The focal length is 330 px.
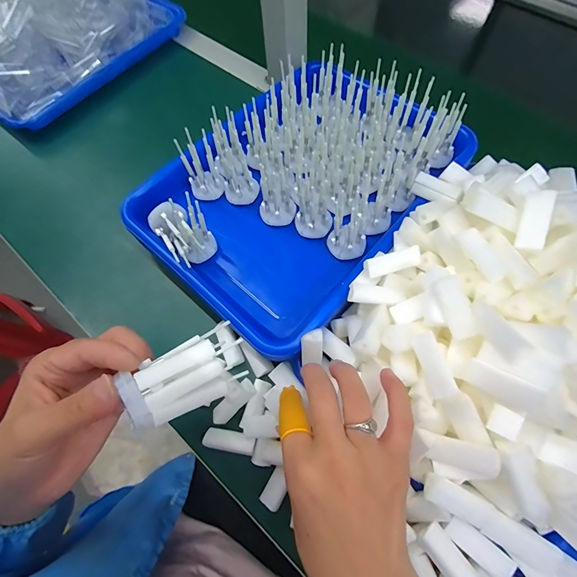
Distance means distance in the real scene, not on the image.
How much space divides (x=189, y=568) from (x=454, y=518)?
245 mm

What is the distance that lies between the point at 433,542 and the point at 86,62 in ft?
2.30

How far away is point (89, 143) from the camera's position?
51.3cm

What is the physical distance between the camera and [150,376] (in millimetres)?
185

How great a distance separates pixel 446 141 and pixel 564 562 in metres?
0.37

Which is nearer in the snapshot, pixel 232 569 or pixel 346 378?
pixel 346 378

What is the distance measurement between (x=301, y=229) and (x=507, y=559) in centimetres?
31.0

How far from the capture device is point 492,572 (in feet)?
0.76

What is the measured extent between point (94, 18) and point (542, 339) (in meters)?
0.70

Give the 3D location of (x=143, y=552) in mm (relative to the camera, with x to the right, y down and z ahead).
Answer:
(-118, 215, 270)

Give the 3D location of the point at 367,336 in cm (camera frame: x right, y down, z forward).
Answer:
(6.0, 3.6, 25.3)

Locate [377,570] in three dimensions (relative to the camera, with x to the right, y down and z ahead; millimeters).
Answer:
(48, 153, 181)

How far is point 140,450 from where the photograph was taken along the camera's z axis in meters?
0.86

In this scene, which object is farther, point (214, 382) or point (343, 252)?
point (343, 252)

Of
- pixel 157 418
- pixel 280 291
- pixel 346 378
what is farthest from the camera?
pixel 280 291

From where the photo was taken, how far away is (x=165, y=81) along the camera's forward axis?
556mm

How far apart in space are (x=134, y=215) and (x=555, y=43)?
1.77m

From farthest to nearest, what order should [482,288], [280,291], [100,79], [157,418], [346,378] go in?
1. [100,79]
2. [280,291]
3. [482,288]
4. [346,378]
5. [157,418]

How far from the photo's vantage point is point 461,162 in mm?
362

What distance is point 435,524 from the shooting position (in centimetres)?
24.5

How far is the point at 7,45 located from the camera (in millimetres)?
481

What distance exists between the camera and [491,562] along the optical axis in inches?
9.20
